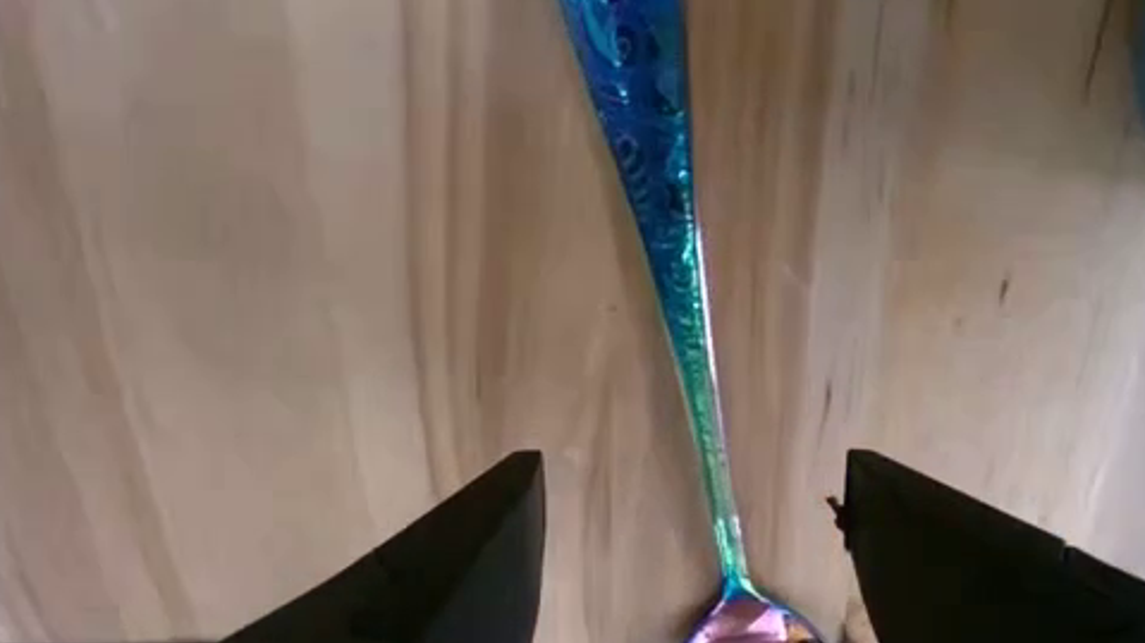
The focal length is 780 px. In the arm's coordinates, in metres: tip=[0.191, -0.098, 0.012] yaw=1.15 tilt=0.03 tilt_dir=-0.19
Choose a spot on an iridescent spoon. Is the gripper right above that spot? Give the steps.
Iridescent spoon: at (677, 302)
Spot straight below the gripper: (694, 409)
Gap right in the picture ≈ -0.004 m
Gap up in the picture ≈ 0.019 m
Picture right, in the arm's axes = (cos(yaw), sin(yaw)) = (cos(1.15), sin(1.15)) = (0.408, 0.913)
Picture up, in the arm's axes = (-sin(yaw), cos(yaw)) = (-0.913, 0.408)
Move = gap right × picture right + gap up × picture up = -0.004 × (0.408, 0.913) + 0.019 × (-0.913, 0.408) = (-0.019, 0.004) m
Target = tip + move = (0.191, -0.098) + (-0.019, 0.004) = (0.172, -0.094) m
Distance to move = √((-0.019)² + 0.004²) = 0.019 m
Lined up (within 0.02 m)? 0.019 < 0.02, so yes
